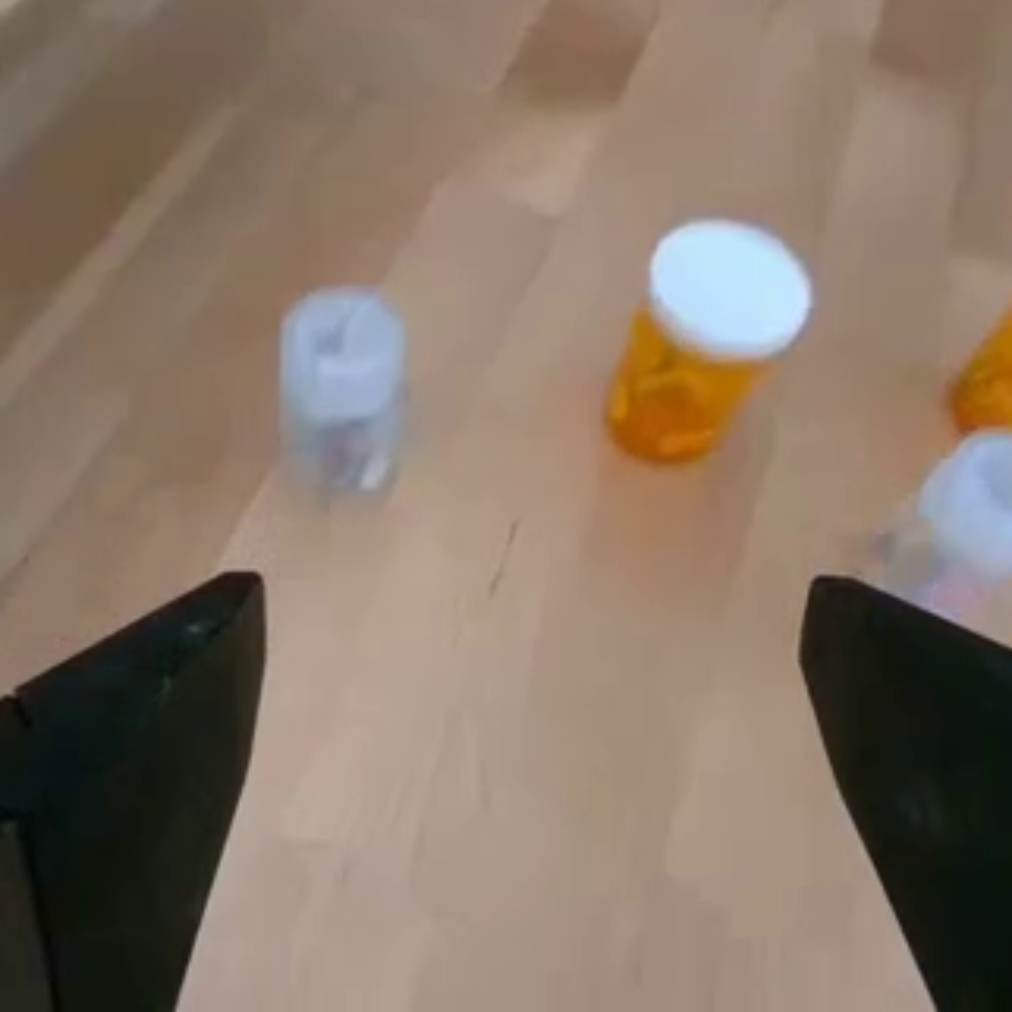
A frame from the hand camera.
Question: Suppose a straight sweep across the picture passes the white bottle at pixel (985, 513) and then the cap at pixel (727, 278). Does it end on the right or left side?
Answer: left

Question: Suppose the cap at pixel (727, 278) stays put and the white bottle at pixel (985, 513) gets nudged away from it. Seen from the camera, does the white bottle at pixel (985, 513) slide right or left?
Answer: right

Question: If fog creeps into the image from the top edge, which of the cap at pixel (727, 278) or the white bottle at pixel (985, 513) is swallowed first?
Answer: the cap

